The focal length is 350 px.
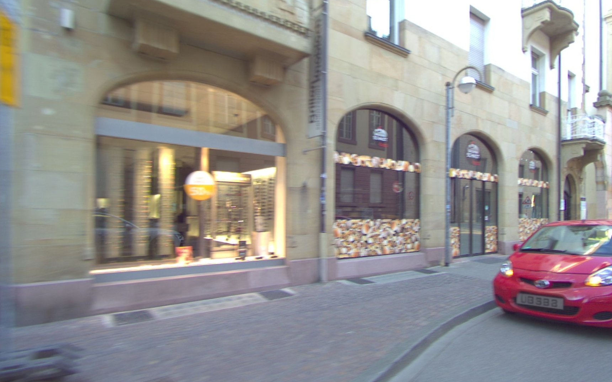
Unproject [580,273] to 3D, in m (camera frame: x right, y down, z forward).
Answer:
(3.52, 1.01, 4.35)

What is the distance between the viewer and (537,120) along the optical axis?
13.1 metres

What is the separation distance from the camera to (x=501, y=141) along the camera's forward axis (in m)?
11.4

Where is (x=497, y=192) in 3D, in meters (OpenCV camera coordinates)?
(6.32, 0.04, 11.36)

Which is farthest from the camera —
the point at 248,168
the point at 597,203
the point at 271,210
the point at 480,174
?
the point at 597,203

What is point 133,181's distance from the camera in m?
5.61

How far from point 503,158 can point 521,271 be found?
25.9 ft

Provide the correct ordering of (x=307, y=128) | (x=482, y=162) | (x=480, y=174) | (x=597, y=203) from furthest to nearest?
(x=597, y=203) → (x=482, y=162) → (x=480, y=174) → (x=307, y=128)

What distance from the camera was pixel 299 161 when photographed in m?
6.72

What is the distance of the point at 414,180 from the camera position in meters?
9.16

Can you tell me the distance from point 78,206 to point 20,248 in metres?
0.75

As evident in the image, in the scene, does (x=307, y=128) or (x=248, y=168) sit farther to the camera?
(x=248, y=168)

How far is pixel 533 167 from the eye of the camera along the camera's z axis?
14.2m

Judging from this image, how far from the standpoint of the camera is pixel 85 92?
4702 mm

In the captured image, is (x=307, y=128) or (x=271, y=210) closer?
(x=307, y=128)

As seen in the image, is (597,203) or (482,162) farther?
(597,203)

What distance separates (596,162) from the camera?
18.8 m

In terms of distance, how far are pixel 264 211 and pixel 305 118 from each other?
94.6 inches

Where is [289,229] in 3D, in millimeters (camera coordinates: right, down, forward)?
(-311, 694, 6531)

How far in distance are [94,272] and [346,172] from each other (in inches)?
605

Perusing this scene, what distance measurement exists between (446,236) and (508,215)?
3.73m

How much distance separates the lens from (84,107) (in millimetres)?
4729

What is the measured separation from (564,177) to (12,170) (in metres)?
18.6
